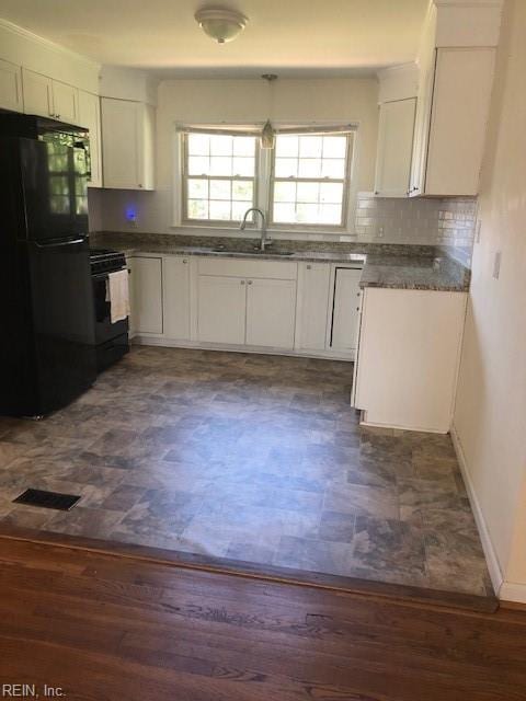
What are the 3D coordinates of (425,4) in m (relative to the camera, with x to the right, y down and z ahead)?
(0.91, -1.92, 2.99)

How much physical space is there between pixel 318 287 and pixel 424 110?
1765mm

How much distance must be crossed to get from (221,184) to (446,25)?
2.79m

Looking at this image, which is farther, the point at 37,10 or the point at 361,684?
the point at 37,10

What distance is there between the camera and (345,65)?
14.3ft

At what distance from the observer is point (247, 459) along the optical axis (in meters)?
2.93

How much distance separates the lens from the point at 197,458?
2918 mm

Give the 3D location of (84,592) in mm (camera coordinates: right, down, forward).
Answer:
(-628, 852, 1894)

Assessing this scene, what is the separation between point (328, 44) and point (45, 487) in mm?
3407

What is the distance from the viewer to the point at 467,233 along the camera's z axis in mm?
3395

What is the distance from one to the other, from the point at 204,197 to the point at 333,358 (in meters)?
2.06

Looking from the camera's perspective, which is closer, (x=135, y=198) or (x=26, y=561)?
(x=26, y=561)

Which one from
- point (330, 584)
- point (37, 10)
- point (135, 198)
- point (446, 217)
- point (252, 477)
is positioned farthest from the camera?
point (135, 198)

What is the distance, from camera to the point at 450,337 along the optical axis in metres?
3.21

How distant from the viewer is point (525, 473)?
5.91 ft

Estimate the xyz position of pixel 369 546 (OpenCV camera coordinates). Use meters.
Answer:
(0.44, 0.80, 2.19)

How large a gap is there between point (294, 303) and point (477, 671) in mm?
3489

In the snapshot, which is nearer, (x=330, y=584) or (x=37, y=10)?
(x=330, y=584)

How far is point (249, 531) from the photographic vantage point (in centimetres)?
226

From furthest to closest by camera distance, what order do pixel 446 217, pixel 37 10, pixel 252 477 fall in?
pixel 446 217 > pixel 37 10 > pixel 252 477

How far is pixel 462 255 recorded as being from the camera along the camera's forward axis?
136 inches

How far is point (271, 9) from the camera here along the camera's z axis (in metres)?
3.09

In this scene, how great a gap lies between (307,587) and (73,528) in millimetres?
1008
